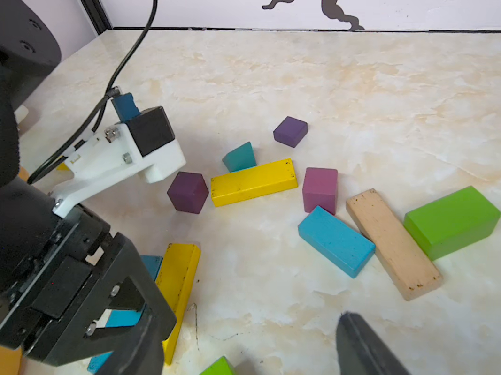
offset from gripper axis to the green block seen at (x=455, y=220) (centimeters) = right: 16; down: 6
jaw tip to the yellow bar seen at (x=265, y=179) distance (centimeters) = 24
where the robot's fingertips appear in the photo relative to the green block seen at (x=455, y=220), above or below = below
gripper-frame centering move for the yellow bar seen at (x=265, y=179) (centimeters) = right: 1; down: 8
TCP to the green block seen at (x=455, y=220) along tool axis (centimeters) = 14
